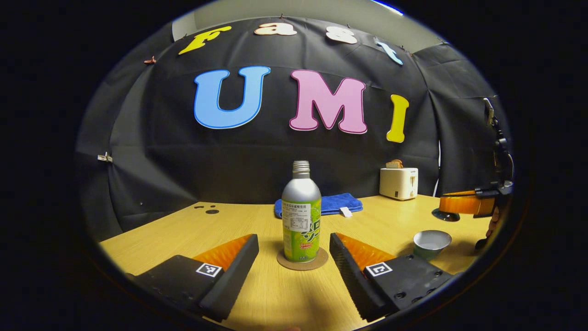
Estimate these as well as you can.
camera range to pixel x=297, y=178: 212 mm.
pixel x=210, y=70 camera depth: 424 mm.
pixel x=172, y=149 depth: 470 mm.
